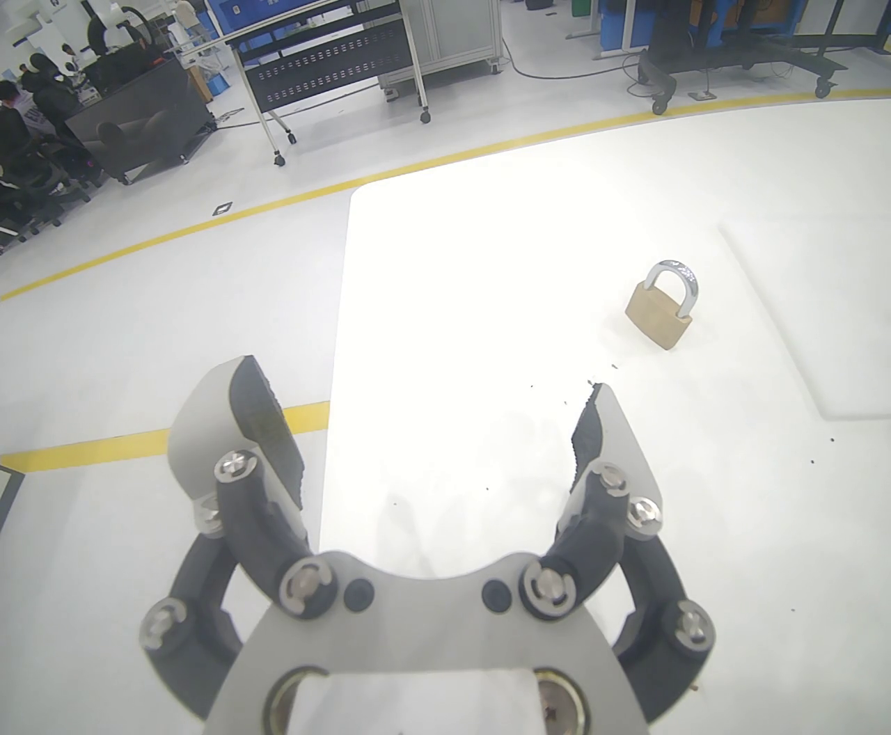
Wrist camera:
### Hey, how wide's the brass padlock? Reply in plain English.
Approximately 4.2 cm.

